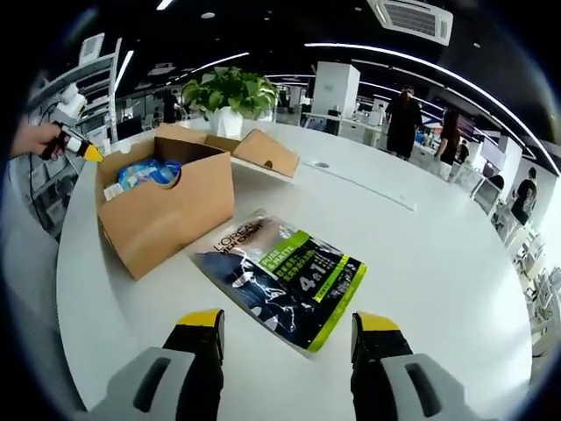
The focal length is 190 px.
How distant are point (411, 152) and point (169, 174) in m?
3.163

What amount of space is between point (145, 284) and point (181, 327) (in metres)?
0.113

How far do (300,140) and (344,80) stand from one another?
17.482 ft

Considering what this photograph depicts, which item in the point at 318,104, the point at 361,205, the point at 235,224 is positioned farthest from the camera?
the point at 318,104

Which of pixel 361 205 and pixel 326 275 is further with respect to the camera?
pixel 361 205

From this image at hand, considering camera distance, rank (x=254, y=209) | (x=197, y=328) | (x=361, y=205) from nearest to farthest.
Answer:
1. (x=197, y=328)
2. (x=254, y=209)
3. (x=361, y=205)

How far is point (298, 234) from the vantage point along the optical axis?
0.227 m

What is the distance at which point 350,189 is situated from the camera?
1.175 ft

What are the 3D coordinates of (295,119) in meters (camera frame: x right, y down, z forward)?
(0.259, -3.375, 5.183)

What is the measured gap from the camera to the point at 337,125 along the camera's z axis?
3.788m

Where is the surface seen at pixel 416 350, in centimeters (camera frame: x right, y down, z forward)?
(12.2, 11.7, 11.3)

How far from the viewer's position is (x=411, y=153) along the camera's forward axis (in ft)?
7.538

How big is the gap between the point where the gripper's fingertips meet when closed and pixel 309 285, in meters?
0.043

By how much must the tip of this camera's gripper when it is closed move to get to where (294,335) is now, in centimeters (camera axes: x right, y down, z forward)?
(-0.6, 3.2, 0.2)

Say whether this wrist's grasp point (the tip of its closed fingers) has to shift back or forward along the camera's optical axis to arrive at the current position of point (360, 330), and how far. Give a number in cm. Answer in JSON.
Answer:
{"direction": "back", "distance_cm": 4.5}

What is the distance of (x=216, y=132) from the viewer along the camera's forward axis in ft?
2.103

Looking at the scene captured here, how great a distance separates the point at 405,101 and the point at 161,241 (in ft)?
9.510

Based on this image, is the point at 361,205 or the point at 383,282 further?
the point at 361,205

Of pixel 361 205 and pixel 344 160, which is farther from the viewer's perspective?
pixel 344 160

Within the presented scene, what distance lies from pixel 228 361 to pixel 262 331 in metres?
0.038

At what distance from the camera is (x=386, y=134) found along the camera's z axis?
2.371 m

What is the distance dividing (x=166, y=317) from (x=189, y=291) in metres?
0.035

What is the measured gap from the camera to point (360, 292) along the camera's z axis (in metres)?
0.169

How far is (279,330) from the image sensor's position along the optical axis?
132 millimetres

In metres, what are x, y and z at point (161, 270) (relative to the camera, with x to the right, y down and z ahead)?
(-0.134, 0.047, 0.160)

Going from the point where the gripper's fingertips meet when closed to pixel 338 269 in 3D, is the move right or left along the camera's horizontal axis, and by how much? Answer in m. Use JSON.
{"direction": "right", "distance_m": 0.043}

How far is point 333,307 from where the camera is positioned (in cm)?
15.4
